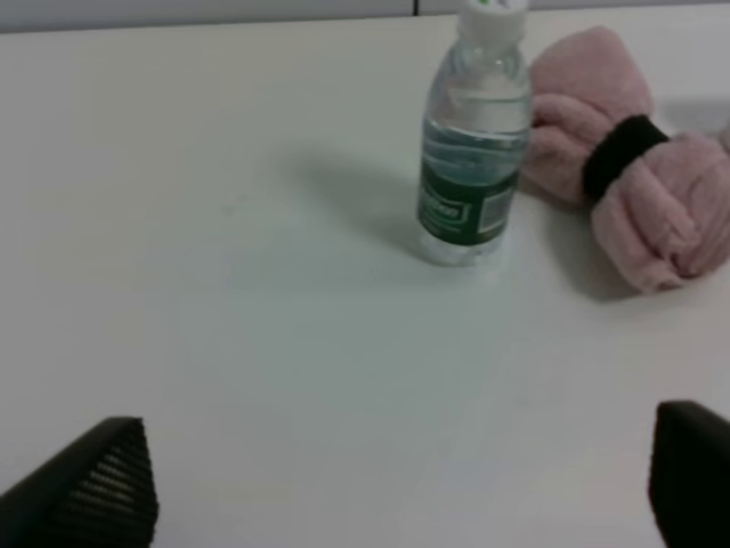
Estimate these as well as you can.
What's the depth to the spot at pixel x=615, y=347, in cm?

~43.9 cm

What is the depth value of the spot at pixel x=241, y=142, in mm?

~542 mm

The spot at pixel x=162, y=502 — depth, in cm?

~36.3 cm

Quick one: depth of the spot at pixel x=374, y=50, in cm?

~62.8 cm

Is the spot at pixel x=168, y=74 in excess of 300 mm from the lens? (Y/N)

Y

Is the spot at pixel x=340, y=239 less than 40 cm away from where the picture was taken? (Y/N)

N

